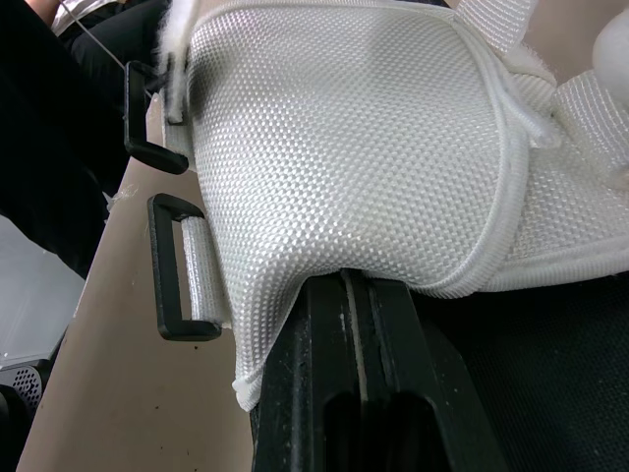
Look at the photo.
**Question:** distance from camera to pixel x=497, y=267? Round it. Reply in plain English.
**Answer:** 7 cm.

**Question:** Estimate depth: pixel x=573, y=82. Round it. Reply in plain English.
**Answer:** Somewhere near 9 cm.

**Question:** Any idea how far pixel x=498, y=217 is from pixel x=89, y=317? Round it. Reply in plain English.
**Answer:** approx 16 cm

